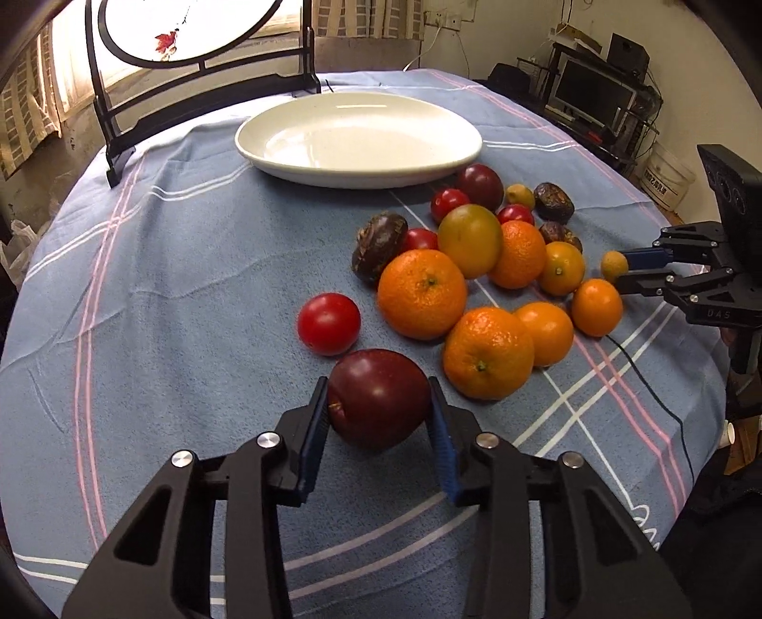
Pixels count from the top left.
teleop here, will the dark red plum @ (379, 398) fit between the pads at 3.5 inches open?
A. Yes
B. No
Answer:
A. Yes
